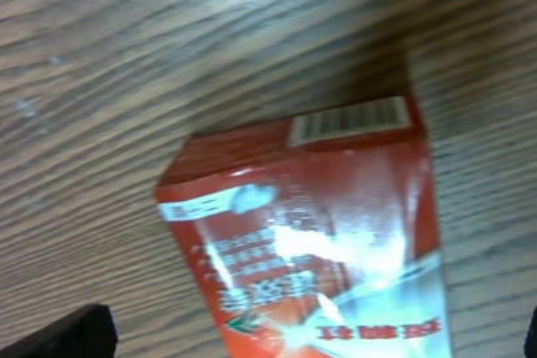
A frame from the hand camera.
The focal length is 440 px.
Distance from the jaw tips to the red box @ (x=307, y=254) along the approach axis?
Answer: 2.6 cm
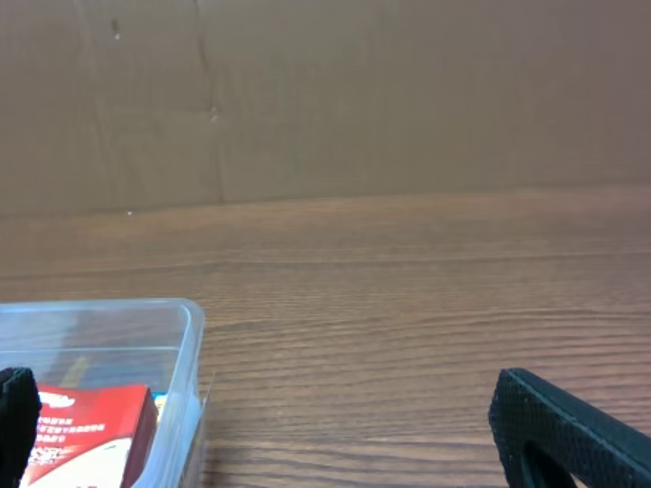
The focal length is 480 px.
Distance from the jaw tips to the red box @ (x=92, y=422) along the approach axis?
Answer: 10.8 cm
